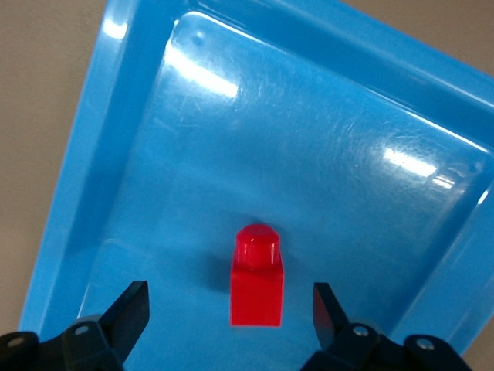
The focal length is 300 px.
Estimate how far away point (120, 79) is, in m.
0.15
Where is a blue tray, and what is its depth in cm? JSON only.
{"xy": [309, 115], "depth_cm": 17.5}
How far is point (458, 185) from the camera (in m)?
0.19
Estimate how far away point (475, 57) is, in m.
0.17
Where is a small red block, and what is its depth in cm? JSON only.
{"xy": [258, 277], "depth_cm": 16.8}
